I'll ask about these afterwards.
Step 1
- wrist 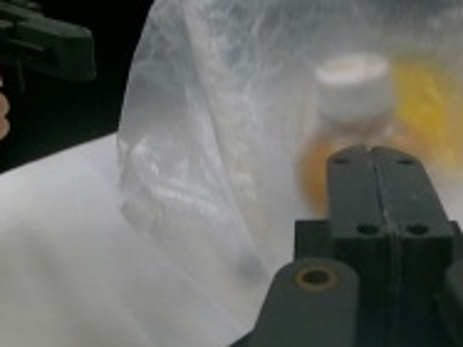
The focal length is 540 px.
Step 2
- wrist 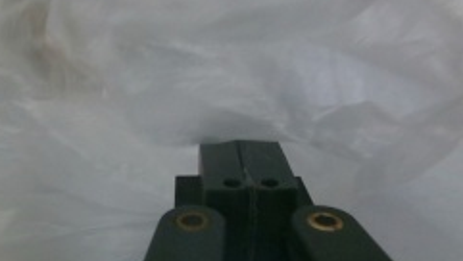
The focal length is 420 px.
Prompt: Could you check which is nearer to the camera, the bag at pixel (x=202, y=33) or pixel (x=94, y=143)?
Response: Pixel (x=94, y=143) is in front.

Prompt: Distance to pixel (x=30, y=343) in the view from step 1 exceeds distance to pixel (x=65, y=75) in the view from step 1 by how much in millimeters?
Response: Depth difference is 95 millimeters.

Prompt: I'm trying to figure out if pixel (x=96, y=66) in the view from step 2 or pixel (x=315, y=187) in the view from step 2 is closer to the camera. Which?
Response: Pixel (x=315, y=187) in the view from step 2.

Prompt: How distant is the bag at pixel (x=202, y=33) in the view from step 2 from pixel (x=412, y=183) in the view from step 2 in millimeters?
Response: Just about 90 millimeters.

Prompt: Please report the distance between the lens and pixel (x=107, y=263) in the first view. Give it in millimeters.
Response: Its depth is about 433 millimeters.

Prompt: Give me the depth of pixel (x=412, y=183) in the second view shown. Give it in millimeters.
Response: About 122 millimeters.

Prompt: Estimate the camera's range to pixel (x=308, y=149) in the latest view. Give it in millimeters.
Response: I'd estimate 128 millimeters.

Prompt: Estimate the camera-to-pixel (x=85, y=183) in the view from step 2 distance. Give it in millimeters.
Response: Close to 134 millimeters.

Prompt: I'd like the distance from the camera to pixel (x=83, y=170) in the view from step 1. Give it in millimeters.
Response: Its depth is about 577 millimeters.

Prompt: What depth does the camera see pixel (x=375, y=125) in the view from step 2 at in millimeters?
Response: Roughly 127 millimeters.

